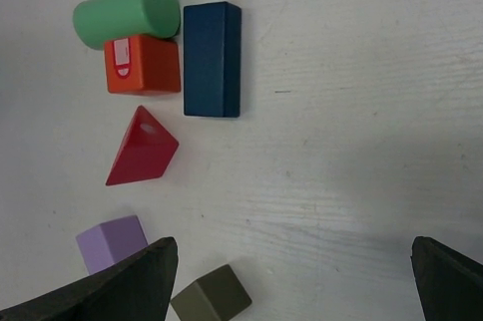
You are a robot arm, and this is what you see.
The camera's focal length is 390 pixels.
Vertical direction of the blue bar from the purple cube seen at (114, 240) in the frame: up
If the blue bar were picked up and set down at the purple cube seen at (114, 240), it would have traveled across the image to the left.
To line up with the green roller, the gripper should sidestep left.
